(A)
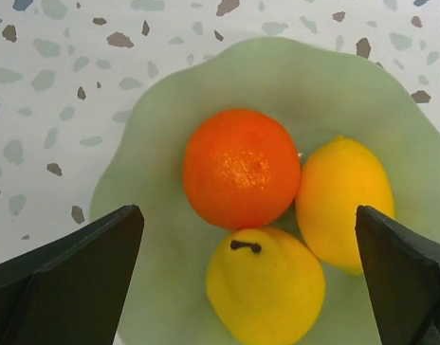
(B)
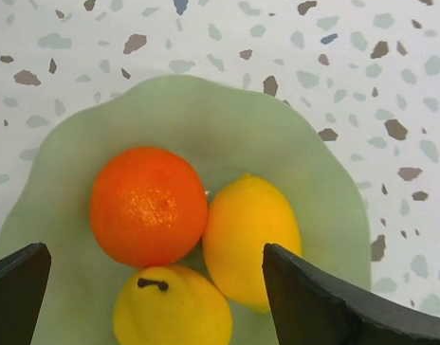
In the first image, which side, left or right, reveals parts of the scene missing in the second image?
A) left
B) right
A
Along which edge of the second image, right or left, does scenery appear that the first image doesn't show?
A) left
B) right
B
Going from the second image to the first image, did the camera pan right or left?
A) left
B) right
A
